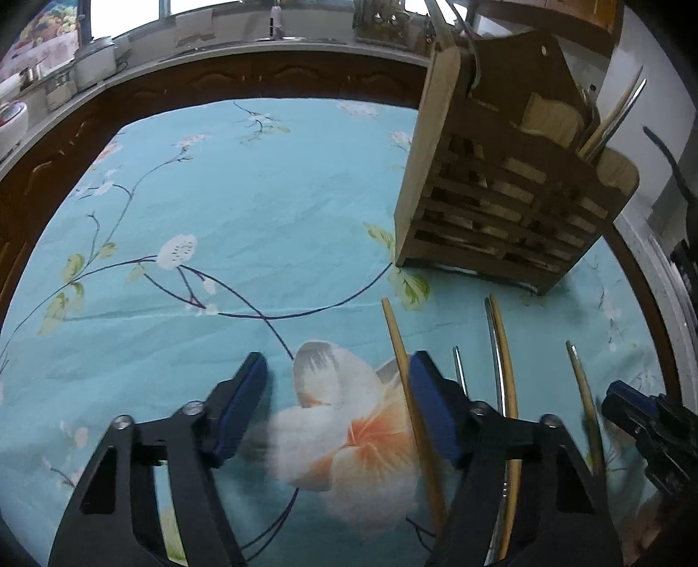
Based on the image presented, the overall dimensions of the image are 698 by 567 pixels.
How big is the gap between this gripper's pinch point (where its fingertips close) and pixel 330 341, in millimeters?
12

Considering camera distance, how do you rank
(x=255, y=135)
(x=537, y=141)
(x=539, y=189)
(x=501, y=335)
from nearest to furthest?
(x=537, y=141) < (x=539, y=189) < (x=501, y=335) < (x=255, y=135)

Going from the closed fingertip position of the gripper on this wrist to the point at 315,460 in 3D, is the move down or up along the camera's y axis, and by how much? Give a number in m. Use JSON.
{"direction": "down", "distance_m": 0.046}

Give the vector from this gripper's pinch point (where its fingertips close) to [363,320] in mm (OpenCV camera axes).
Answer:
(16, -15, 20)

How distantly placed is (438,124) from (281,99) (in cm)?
35.3

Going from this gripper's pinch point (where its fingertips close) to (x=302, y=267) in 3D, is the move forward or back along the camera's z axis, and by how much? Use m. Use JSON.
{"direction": "forward", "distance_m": 0.036}

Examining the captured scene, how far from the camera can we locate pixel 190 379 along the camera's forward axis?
0.12 m

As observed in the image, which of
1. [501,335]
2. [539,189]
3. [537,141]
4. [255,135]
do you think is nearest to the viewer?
[537,141]

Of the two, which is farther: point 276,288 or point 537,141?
point 276,288

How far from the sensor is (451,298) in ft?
0.55

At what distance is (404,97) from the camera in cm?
91.2

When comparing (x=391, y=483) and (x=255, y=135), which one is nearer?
(x=391, y=483)

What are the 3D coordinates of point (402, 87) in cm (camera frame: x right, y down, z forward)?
(27.8, -82.9, 87.6)

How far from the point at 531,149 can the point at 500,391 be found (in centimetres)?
13.4

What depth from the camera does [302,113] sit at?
0.31 metres

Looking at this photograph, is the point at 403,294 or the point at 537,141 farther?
the point at 403,294

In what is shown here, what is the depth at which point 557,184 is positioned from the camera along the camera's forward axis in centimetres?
10.2

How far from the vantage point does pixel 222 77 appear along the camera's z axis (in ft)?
2.48

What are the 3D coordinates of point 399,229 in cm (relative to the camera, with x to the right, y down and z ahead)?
(4.4, -3.9, 17.8)

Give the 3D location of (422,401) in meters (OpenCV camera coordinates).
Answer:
(0.036, 0.047, 0.099)

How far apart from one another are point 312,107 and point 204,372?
0.37 meters

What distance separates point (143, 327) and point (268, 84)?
3.581 ft

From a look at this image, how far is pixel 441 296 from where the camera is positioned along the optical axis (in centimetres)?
16.5

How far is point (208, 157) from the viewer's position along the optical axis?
23.4 centimetres

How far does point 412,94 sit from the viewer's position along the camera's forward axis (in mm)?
900

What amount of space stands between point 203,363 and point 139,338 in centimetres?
4.7

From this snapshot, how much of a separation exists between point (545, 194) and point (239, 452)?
0.21 metres
